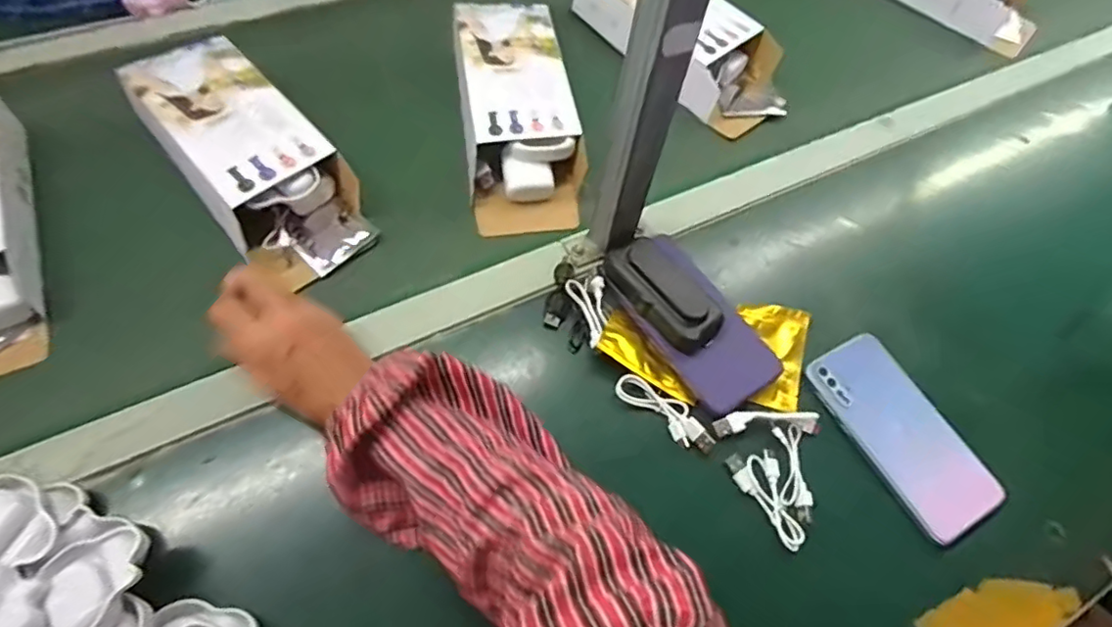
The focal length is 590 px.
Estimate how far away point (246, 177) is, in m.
0.507
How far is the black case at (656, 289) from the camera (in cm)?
49.6
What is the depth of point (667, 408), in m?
0.461
